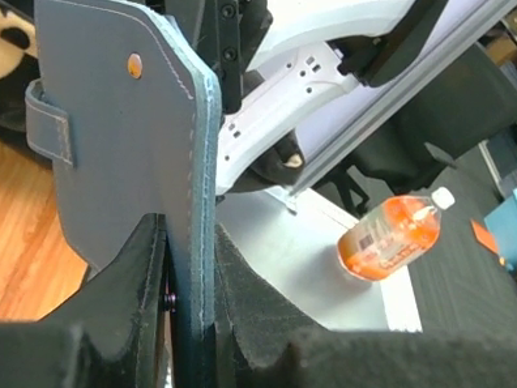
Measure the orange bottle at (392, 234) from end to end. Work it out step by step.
Real size ≈ 20.6 cm
Edges: (343, 266), (452, 196)
Apparent size = √((452 − 343)² + (266 − 196)²) = 130 px
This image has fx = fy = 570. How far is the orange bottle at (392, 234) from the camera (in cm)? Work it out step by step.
Depth = focal length × real size ÷ apparent size = 570 × 20.6 ÷ 130 = 90.3 cm
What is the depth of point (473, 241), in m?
3.740
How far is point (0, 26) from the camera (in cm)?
51.8
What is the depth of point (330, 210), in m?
1.049
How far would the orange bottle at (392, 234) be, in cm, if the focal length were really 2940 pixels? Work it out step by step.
Depth = focal length × real size ÷ apparent size = 2940 × 20.6 ÷ 130 = 465.9 cm
